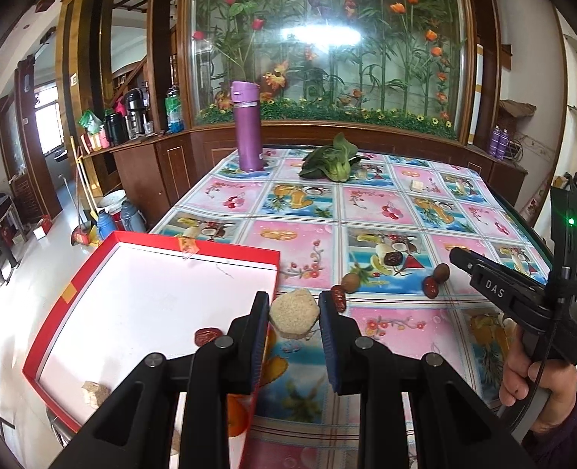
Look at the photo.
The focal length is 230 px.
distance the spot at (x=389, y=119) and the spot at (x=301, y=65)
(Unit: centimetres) It comes to 61.4 centimetres.
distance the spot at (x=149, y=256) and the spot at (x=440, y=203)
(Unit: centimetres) It comes to 56.0 centimetres.
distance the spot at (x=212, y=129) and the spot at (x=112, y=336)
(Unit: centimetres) It comes to 137.0 centimetres.
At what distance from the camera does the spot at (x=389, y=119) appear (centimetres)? Roughly 120.9 centimetres.
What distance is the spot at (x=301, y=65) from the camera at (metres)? About 1.099 metres.
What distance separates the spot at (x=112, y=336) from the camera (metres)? 0.181 metres, roughly.
